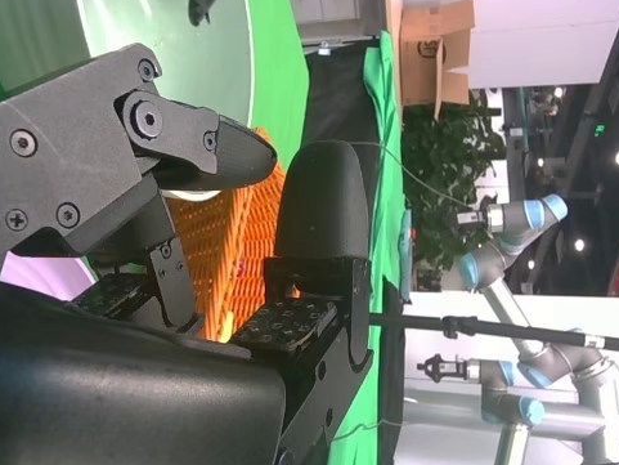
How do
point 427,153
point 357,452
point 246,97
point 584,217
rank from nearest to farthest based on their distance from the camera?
point 246,97 < point 357,452 < point 427,153 < point 584,217

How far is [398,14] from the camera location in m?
2.246

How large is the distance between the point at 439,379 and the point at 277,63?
3.745 ft

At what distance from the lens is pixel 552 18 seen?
2.472 m

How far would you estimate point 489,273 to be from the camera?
165.9 cm

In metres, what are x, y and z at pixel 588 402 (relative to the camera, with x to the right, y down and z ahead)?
(0.904, 0.551, 1.611)

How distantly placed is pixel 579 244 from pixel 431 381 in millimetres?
4802

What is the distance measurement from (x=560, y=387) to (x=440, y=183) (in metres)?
3.119

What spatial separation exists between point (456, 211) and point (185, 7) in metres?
1.111

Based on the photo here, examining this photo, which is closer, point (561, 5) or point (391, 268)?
point (391, 268)

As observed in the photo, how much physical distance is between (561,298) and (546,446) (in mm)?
623

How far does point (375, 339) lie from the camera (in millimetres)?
1070

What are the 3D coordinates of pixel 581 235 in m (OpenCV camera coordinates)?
(2.999, 0.032, 5.607)

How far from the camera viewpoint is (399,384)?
4.380ft

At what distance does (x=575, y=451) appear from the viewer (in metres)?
1.604

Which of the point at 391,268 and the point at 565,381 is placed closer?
the point at 391,268

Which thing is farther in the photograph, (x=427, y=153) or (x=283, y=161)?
(x=427, y=153)

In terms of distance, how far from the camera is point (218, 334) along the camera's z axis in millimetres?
324

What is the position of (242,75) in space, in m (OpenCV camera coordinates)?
(-0.044, -0.104, 0.335)

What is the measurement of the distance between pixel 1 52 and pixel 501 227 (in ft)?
4.068

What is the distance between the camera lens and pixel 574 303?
6.490 feet

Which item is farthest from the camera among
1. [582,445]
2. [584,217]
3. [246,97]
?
[584,217]

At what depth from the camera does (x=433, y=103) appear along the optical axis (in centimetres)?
256.2
